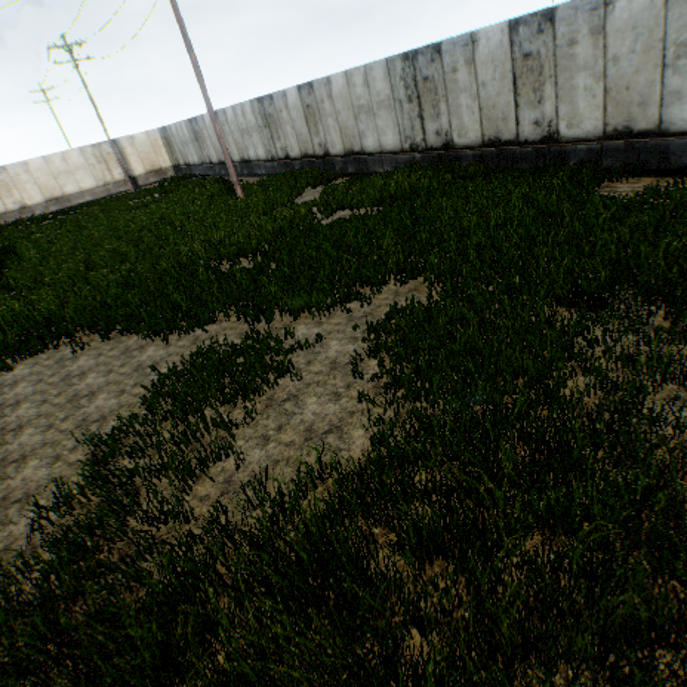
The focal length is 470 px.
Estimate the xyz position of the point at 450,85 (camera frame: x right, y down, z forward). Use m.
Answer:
(3.19, -7.61, 13.74)

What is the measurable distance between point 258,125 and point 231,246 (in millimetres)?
14635

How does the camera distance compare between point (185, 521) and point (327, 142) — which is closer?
point (185, 521)

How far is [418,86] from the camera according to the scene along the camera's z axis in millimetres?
14771

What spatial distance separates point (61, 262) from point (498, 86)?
1477 centimetres

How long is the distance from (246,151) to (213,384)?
23.8 m

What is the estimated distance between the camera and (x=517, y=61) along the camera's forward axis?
38.5 ft

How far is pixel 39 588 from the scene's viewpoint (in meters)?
4.05

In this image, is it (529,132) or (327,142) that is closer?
(529,132)

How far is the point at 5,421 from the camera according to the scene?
755 cm

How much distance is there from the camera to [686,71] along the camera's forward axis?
897cm

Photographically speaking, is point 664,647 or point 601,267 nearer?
point 664,647

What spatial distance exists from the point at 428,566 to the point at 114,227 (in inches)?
791

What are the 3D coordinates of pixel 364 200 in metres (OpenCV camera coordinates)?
(0.69, -4.32, 14.28)

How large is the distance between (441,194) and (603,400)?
30.7ft

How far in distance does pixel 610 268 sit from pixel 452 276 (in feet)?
7.51

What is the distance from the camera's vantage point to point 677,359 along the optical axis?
4.78 metres

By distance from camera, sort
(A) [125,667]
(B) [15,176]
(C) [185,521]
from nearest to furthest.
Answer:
(A) [125,667]
(C) [185,521]
(B) [15,176]

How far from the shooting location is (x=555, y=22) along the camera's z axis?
1058 cm

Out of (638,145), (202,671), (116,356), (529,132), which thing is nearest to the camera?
(202,671)

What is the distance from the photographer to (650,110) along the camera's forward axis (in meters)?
9.77

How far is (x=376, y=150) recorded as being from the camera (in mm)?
17790

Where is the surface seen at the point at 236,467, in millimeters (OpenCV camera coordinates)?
(-1084, 1265, 4950)
